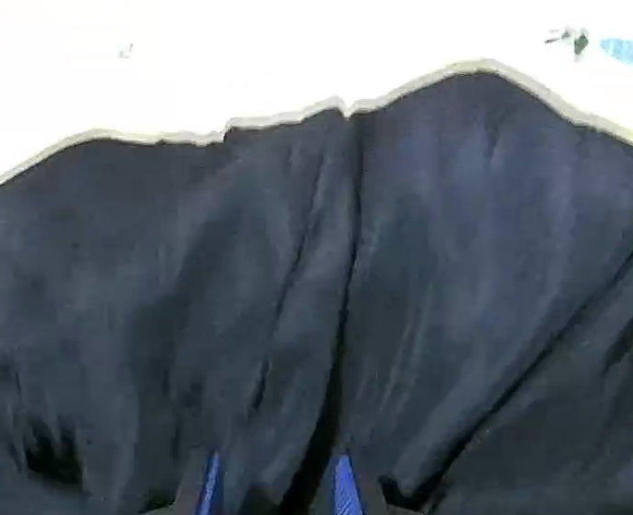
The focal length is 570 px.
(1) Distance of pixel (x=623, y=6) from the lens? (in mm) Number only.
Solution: 504
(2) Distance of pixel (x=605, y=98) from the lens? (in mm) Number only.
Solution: 382
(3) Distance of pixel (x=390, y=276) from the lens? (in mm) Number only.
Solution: 156
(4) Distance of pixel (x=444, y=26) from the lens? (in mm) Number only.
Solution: 539
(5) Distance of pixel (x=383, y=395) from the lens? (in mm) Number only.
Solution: 144
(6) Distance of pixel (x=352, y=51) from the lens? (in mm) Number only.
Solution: 529
